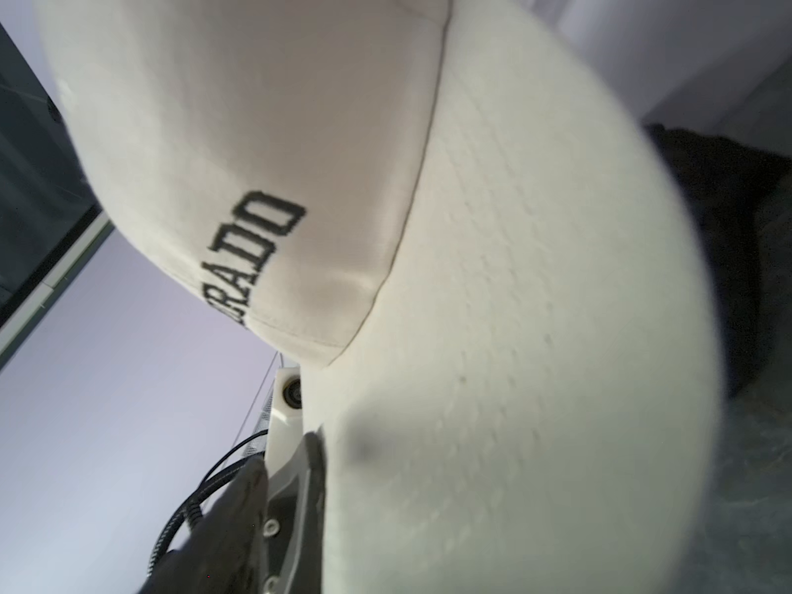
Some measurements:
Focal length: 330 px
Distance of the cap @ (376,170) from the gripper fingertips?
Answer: 7.8 centimetres.
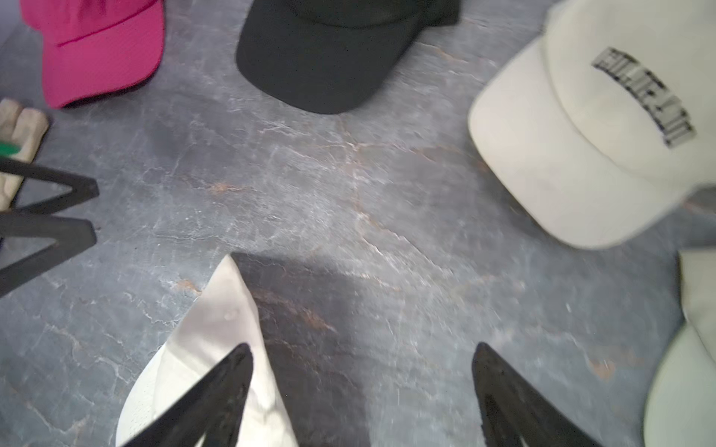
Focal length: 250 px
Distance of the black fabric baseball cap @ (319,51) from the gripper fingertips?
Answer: 25.7 centimetres.
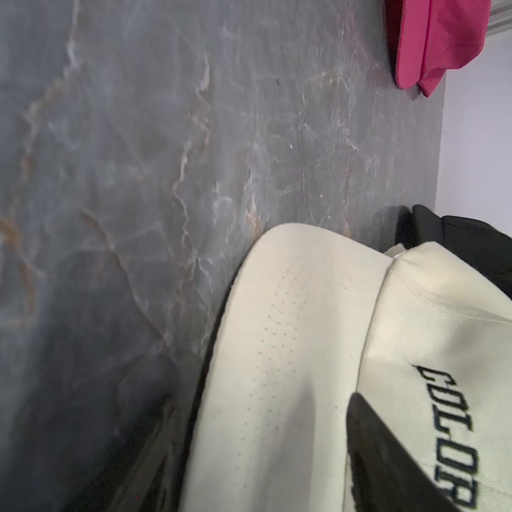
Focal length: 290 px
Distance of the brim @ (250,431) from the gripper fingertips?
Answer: 0.7 centimetres.
